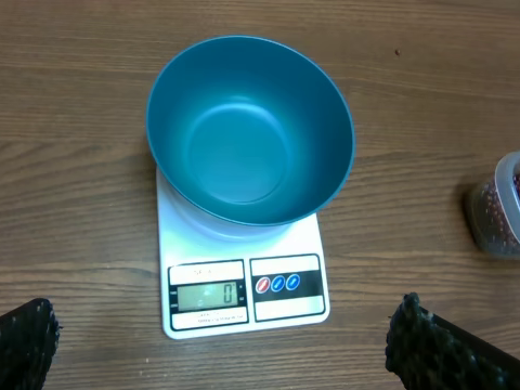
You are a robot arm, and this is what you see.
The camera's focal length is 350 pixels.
Could you estimate how far the display at column 210, row 296 is from the fingertips of the gripper?
[A] 21.7cm
[B] 43.5cm
A
lateral delta fingertips to the white scale at column 244, row 277
1.3cm right
Tell me how much farther the gripper must advance to line up with the blue bowl at column 251, row 125.
[A] 14.9cm
[B] 47.2cm
[C] 8.4cm
[D] 26.5cm
D
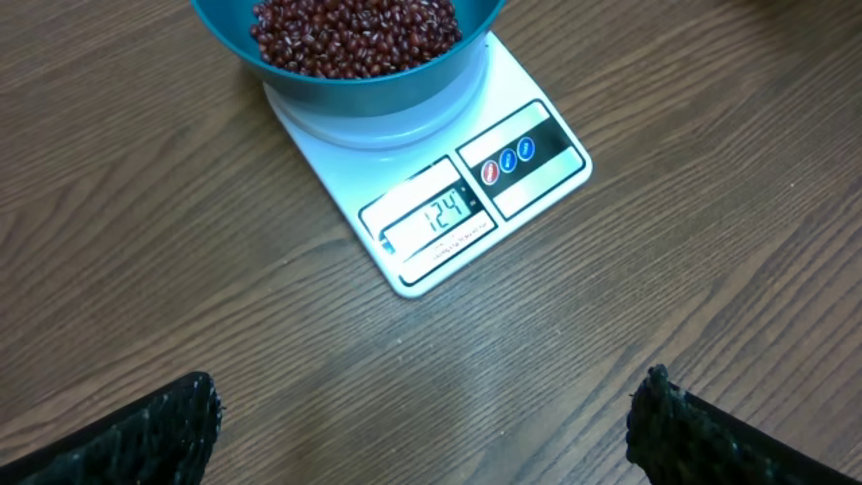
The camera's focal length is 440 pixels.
Could you estimate how far the white scale at column 441, row 173 is from the fingertips of the gripper?
[A] 19.2cm
[B] 11.5cm
A
lateral delta fingertips to the display at column 426, row 224
0.4cm left
Tell me how much farther the gripper must advance to line up with the display at column 426, row 224.
[A] 17.3cm
[B] 36.7cm
A
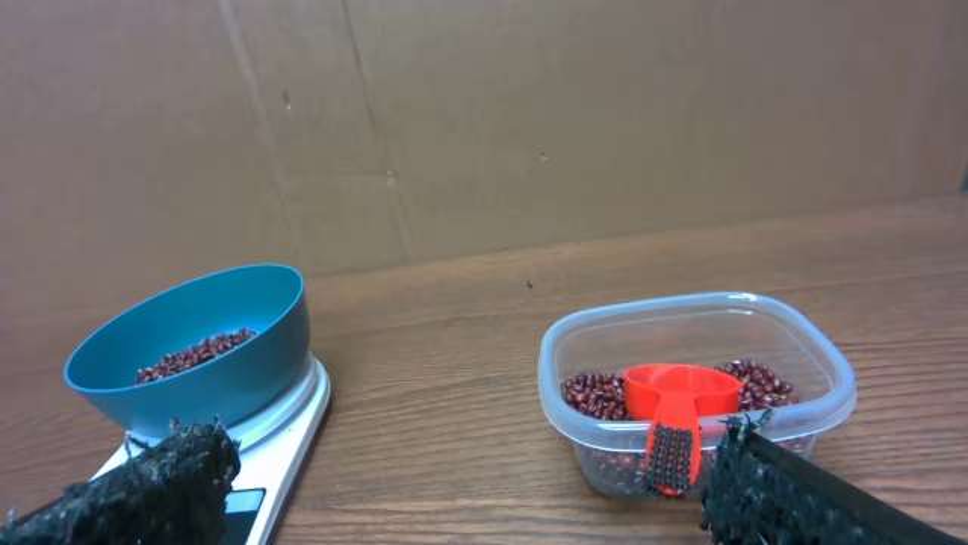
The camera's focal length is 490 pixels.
Could you estimate how far the blue bowl at column 250, row 295 is from the fingertips of the gripper?
[A] 283.1cm
[B] 147.9cm
[C] 77.3cm
[D] 40.4cm
D
lateral delta fingertips to the orange scoop at column 676, row 392
[A] 10.0cm left
[B] 10.0cm right
B
Tell me how much farther the gripper must advance to line up with the orange scoop at column 676, row 392.
[A] 6.7cm
[B] 13.0cm
B
